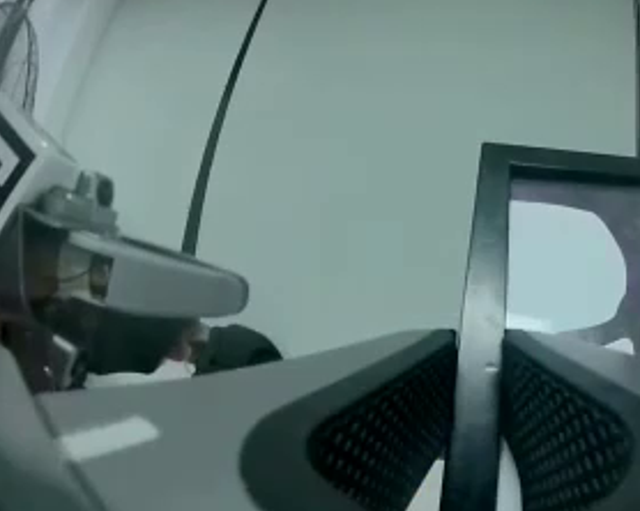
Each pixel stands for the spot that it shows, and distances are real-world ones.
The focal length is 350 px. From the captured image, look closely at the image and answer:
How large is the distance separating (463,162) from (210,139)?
1140mm

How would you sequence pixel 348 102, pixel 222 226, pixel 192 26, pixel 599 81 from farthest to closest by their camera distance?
1. pixel 192 26
2. pixel 222 226
3. pixel 348 102
4. pixel 599 81

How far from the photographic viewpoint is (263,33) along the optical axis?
1.493 meters

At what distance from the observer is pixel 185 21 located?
6.025 ft

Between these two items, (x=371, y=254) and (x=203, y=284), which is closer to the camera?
(x=203, y=284)

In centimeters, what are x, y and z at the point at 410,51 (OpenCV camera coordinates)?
(28.3, -73.5, 110.9)

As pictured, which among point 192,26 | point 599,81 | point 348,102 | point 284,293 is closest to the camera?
point 599,81

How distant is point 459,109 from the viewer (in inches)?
40.04

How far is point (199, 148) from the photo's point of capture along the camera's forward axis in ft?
5.406

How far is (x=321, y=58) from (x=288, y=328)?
3.399 ft

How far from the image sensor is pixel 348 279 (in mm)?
1234

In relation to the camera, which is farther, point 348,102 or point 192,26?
point 192,26

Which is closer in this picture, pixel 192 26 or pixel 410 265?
pixel 410 265

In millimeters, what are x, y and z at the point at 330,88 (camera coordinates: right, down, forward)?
(5, -627, 1283)

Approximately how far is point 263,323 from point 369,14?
1.267 meters

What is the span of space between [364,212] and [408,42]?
65.6 cm

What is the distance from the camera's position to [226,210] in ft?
5.041

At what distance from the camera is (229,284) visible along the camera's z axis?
21.4cm

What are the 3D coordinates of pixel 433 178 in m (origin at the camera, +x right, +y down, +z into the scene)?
(0.353, -0.242, 1.068)

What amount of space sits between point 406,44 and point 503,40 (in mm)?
368

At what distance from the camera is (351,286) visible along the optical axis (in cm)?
123.0

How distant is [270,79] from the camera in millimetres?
1446

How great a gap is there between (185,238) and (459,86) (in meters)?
1.320
